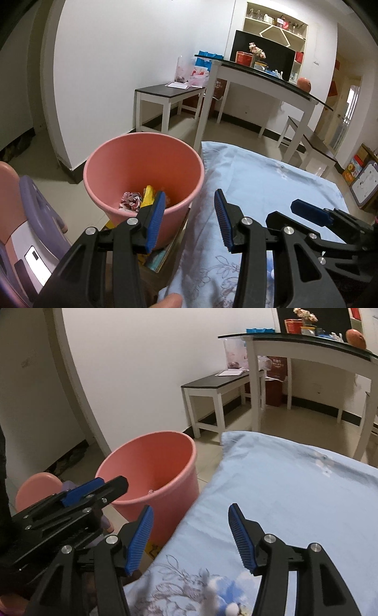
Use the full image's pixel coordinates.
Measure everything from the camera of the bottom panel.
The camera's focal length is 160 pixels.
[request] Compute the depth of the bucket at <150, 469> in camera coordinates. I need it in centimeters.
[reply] ~44.3 cm
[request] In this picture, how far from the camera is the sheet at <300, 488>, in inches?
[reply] ~8.8 in
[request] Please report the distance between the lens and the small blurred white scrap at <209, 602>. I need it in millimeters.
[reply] ~133 mm
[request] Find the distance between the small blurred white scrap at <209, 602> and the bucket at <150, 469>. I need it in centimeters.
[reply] ~36.2 cm
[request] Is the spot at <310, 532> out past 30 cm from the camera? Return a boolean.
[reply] false
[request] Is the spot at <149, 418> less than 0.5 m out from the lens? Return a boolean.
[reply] false
